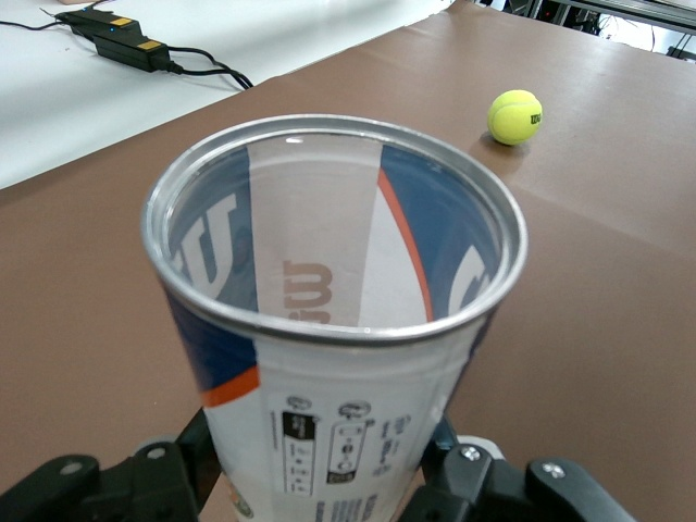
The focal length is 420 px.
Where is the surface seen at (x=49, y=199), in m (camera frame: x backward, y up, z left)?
(-0.391, 0.062, 0.283)

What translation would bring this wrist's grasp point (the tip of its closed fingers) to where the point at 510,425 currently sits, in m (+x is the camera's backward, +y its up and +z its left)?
(-0.116, -0.045, -0.117)

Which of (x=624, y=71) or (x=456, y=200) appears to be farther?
(x=624, y=71)

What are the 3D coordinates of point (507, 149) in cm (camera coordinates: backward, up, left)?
(-55.4, 15.3, -20.6)

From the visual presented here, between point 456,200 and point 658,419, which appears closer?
point 456,200

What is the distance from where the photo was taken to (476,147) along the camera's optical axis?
21.58 inches

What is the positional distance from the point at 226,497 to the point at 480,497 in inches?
7.30

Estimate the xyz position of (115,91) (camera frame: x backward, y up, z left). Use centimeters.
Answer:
(-56.9, 23.7, 32.1)

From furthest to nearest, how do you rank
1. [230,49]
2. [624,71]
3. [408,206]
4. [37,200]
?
[624,71], [230,49], [37,200], [408,206]

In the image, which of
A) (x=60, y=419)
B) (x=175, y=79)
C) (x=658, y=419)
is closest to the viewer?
(x=60, y=419)

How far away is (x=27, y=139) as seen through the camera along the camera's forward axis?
46.7 cm

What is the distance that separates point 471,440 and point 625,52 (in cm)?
112.3

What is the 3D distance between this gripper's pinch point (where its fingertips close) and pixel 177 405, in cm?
14.5

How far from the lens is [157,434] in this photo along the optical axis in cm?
25.2

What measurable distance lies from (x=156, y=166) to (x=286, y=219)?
0.367 metres

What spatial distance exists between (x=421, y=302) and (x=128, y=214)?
338 mm

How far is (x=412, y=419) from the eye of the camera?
0.093 meters

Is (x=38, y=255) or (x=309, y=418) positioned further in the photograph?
(x=38, y=255)

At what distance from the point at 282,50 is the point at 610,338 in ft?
2.223

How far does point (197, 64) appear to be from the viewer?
65.4 cm

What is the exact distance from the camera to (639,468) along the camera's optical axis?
0.882ft

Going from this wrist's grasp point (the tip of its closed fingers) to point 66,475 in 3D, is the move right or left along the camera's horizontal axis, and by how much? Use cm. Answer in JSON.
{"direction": "left", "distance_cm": 5.8}

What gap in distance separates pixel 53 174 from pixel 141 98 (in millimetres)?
199

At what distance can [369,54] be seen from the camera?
75.1 cm

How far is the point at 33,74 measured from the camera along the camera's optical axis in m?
0.581

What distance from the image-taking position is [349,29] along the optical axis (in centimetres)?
85.4

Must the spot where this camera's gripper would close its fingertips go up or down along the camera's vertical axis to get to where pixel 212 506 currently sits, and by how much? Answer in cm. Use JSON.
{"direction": "down", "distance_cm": 7.0}
